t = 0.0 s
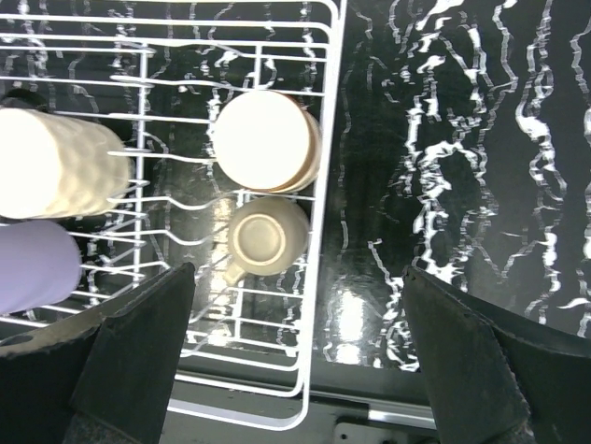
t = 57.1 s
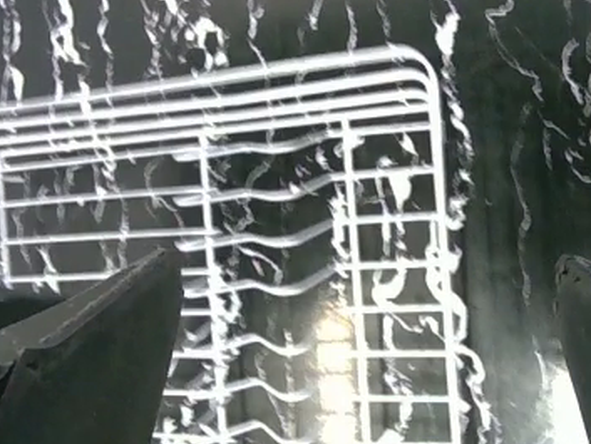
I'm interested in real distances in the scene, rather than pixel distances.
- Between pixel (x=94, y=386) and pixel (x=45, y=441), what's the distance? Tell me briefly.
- It's about 0.6 inches.
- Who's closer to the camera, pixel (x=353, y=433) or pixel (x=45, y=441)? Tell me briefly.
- That's pixel (x=45, y=441).
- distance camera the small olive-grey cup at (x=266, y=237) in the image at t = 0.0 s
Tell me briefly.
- Roughly 10.9 inches from the viewpoint.
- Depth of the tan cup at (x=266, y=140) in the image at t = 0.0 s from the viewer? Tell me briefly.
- It's about 9.4 inches away.
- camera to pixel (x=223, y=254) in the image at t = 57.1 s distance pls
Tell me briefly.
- Its depth is about 20.0 inches.
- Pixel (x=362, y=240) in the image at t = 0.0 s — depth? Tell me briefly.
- About 13.5 inches from the camera.
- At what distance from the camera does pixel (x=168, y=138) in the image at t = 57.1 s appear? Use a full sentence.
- Pixel (x=168, y=138) in the image at t = 57.1 s sits about 20.7 inches away.
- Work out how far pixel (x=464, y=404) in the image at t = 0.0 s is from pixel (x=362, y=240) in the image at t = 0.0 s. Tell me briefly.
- Estimated: 10.0 inches.
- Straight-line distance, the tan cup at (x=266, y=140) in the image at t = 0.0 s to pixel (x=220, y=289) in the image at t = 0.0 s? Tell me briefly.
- roughly 7.3 inches
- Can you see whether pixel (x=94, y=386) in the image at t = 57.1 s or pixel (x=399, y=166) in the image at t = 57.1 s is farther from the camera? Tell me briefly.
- Farther: pixel (x=399, y=166) in the image at t = 57.1 s
